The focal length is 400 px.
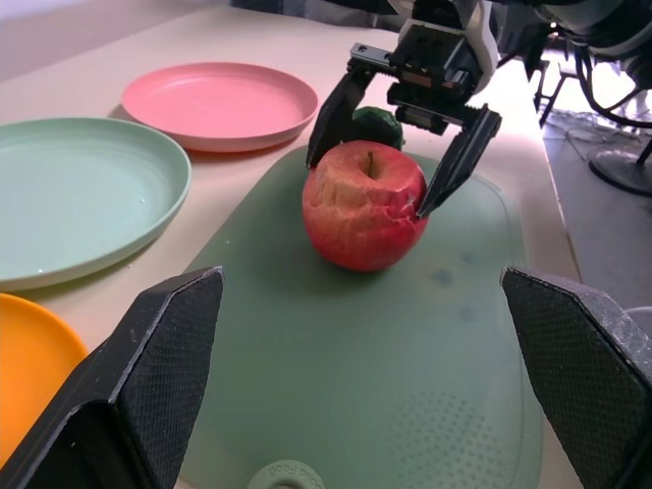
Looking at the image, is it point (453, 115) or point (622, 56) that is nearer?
point (453, 115)

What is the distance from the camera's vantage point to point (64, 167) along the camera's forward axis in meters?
0.316

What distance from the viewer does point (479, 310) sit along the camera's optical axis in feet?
0.799

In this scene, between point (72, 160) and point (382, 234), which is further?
point (72, 160)

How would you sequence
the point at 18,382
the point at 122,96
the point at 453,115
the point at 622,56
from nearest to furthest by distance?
1. the point at 18,382
2. the point at 453,115
3. the point at 622,56
4. the point at 122,96

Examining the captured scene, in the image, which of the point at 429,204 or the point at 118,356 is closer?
the point at 118,356

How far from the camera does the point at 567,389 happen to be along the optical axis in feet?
0.245

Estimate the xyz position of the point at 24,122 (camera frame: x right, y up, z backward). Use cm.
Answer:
(-24.6, 10.1, -32.2)

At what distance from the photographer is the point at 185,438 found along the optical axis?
0.074m

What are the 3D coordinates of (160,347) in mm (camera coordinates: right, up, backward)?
(-28, -17, -67)

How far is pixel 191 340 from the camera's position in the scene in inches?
3.11

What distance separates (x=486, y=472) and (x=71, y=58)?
24.96 inches

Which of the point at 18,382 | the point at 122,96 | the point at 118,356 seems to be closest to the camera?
the point at 118,356

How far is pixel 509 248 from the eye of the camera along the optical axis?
11.51 inches

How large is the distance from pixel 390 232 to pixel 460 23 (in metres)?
0.124

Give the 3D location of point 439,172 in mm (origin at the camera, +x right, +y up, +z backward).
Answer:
(64, 42, -229)

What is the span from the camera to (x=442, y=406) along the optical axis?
0.195 metres

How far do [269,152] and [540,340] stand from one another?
32.1cm

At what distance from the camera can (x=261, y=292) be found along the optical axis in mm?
240

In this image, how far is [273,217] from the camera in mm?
294

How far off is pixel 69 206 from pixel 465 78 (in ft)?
0.916

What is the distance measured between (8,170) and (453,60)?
331mm

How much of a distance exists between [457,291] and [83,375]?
0.749 feet
